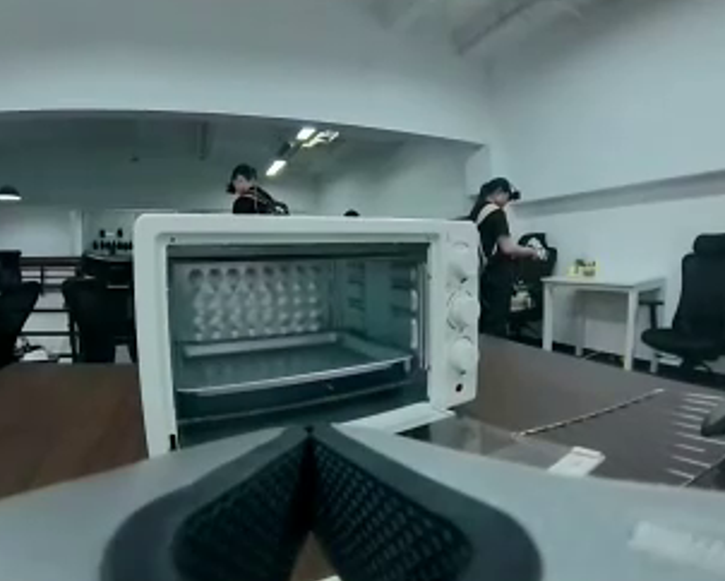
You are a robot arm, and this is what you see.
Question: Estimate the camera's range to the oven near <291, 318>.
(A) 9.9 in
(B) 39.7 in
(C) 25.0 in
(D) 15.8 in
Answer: C

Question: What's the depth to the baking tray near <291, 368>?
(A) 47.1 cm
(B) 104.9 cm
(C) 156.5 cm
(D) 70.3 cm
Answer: A

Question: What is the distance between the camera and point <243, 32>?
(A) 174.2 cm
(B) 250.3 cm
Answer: B

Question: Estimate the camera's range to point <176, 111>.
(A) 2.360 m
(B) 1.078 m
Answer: A

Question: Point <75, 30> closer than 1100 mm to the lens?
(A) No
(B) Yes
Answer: A

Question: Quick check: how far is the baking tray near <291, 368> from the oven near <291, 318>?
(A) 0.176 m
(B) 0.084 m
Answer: A

